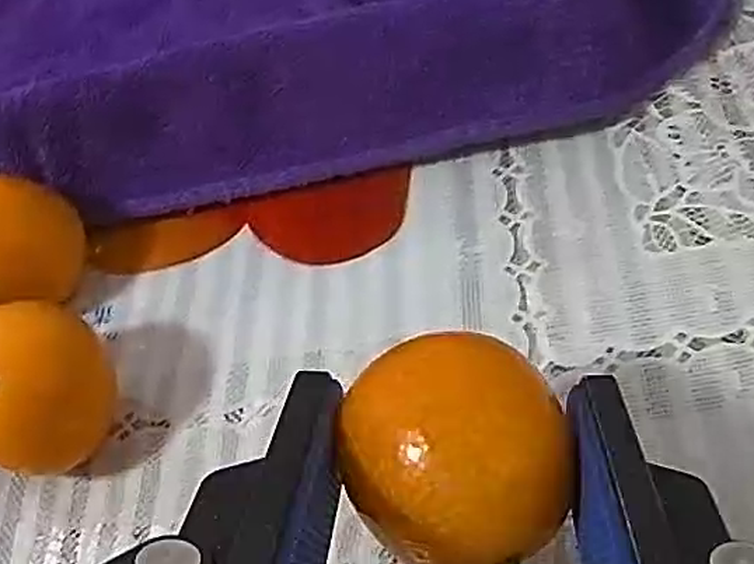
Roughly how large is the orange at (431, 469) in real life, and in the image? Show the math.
Physical size ≈ 2.9 cm
Opposite edges: (362, 514), (551, 394)
Size in pixels = √((551 - 362)² + (514 - 394)²) = 224 px
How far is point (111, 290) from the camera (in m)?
0.19
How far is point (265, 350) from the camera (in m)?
0.17
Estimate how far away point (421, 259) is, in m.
0.18
